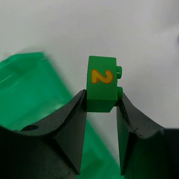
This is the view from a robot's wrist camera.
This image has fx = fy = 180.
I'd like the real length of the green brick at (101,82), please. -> about 1.6 inches
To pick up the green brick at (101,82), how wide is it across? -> about 0.8 inches
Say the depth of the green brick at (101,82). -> about 4.7 inches
